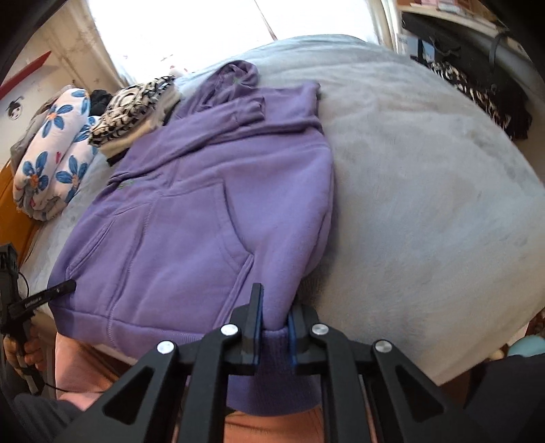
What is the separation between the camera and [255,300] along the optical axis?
0.09 meters

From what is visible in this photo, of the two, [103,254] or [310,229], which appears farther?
[103,254]

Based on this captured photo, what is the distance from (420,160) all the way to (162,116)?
27.03 inches

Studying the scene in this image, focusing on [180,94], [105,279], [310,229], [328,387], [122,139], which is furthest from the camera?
[180,94]

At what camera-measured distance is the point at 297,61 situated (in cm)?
51.5

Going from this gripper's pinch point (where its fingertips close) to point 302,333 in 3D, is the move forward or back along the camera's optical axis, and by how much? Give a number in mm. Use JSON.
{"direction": "back", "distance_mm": 55}

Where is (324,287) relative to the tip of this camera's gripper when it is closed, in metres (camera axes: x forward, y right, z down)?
(0.037, 0.042, 0.008)

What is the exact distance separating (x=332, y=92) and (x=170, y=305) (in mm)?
462

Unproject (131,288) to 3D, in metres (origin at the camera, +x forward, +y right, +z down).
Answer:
(0.182, -0.152, 0.058)

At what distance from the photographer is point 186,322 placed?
14.8 cm

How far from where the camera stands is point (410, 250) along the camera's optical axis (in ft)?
0.53

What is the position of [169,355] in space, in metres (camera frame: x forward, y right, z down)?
(0.058, -0.036, 0.042)

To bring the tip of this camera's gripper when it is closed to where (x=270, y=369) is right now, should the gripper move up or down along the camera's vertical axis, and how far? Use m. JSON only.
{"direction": "down", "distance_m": 0.026}

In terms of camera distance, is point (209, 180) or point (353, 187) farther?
point (209, 180)

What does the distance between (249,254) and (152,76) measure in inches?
65.84

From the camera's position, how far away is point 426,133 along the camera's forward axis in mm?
231

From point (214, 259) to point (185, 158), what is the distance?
24.1cm

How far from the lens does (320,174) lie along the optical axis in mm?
189

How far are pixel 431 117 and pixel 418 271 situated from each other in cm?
30.7

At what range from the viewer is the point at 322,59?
491mm

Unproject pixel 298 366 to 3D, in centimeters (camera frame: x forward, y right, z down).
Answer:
(6.3, 0.9, 4.7)

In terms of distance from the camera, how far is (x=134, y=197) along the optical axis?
31.6cm

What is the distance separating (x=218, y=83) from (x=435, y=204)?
24.92 inches

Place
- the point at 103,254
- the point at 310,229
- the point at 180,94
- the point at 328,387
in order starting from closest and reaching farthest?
the point at 328,387, the point at 310,229, the point at 103,254, the point at 180,94

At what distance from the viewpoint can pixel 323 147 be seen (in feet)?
0.78

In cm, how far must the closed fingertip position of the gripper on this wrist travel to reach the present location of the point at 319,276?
5.8

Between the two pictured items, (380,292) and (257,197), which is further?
(257,197)
